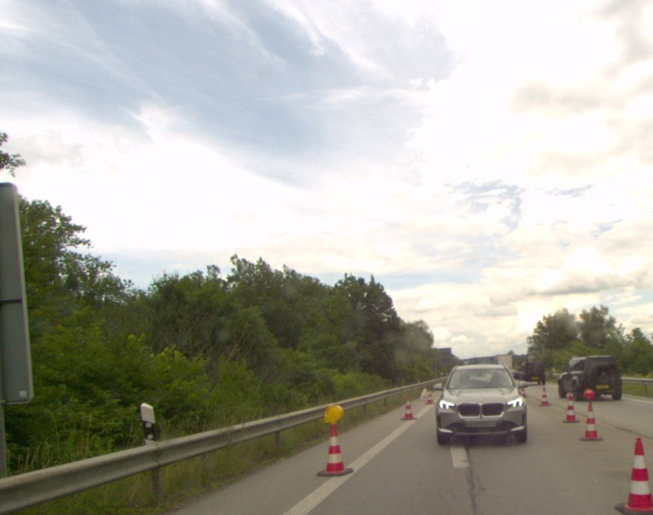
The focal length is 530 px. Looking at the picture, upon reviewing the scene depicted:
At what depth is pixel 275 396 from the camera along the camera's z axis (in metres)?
15.9

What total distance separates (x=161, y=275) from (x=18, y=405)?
13093mm

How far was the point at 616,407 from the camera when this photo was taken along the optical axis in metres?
16.7

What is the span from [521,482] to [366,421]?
10.1m

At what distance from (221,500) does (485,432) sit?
4.74m

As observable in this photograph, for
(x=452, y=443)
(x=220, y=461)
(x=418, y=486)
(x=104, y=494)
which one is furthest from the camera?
(x=452, y=443)

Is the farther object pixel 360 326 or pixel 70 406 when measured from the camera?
pixel 360 326

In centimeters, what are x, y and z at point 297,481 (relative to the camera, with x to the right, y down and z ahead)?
(-44, 343, 813)

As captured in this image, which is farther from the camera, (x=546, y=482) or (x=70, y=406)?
(x=70, y=406)

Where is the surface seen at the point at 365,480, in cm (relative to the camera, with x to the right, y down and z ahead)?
(58, 336, 776)

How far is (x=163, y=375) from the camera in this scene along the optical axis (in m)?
12.4

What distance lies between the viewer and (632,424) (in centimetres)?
1205

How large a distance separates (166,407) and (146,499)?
4302 millimetres

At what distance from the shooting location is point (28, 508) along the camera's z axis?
5.19 m

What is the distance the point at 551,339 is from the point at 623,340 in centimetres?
1793

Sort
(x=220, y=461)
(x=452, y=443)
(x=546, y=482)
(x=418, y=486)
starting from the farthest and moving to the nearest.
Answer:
(x=452, y=443)
(x=220, y=461)
(x=418, y=486)
(x=546, y=482)

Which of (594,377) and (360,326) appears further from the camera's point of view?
(360,326)

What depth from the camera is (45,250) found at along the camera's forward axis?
29.0ft

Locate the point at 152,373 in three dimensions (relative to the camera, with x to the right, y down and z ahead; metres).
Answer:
(-3.74, 2.71, 13.23)

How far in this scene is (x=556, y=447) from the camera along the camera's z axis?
9383 millimetres

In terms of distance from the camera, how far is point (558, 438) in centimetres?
1053

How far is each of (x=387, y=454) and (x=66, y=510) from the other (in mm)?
6000

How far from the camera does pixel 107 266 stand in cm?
5531
